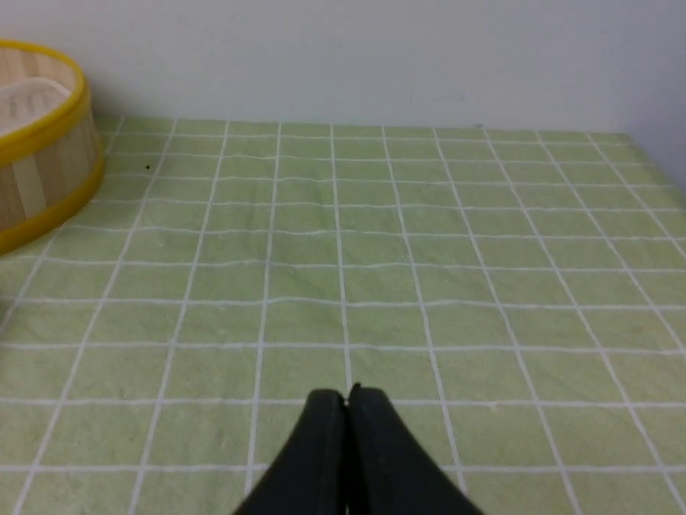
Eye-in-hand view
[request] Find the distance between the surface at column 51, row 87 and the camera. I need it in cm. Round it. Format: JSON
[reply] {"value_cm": 51}
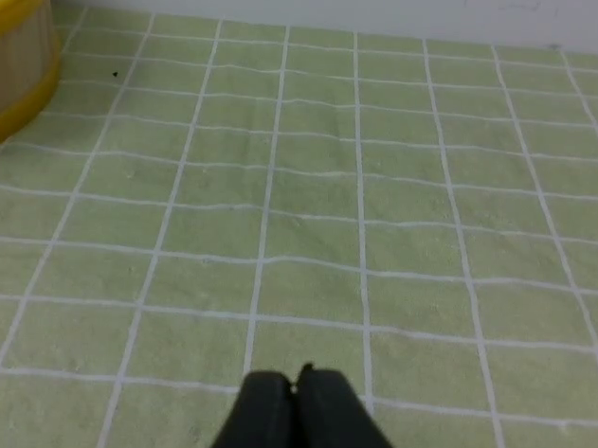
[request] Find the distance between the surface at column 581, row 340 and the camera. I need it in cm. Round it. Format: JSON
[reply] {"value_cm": 36}
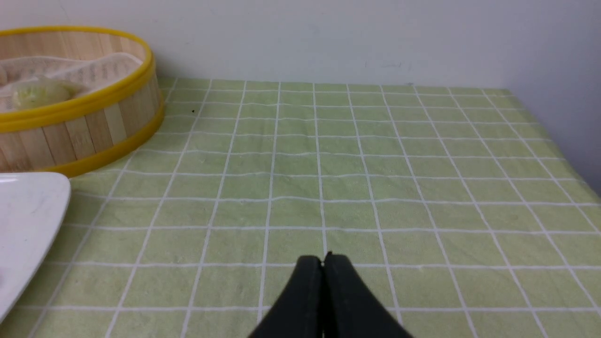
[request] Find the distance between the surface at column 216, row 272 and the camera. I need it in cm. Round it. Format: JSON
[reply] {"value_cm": 31}
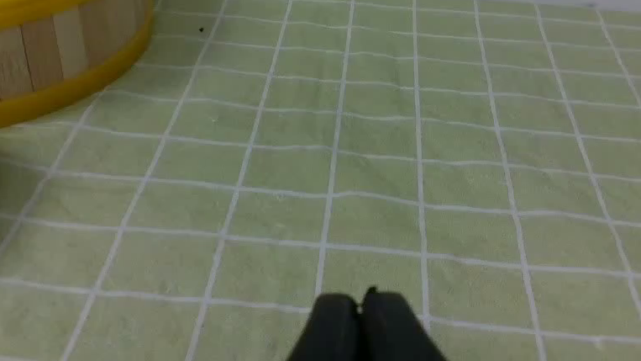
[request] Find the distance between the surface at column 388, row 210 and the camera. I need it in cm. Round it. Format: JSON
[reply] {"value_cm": 37}
